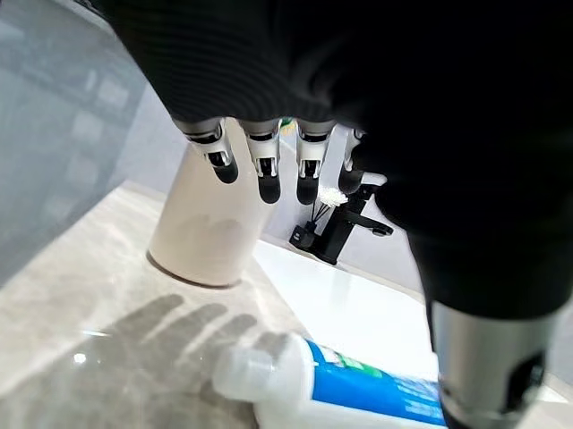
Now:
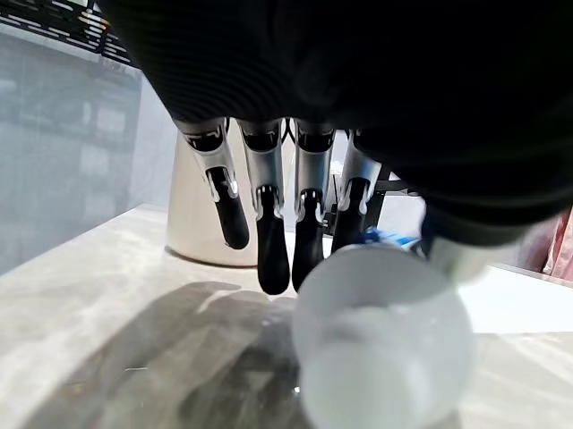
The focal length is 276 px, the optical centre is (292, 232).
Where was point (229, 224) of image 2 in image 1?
moved
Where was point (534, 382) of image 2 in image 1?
hidden
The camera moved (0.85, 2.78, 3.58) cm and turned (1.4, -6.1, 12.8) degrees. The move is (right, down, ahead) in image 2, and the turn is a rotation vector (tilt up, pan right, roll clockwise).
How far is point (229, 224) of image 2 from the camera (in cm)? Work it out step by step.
In image 1: it moved, so can't triangulate
Depth by eye ≈ 14.5 cm
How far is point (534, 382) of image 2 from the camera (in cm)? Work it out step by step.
In image 1: hidden, so can't triangulate
Depth by eye ≈ 13.4 cm
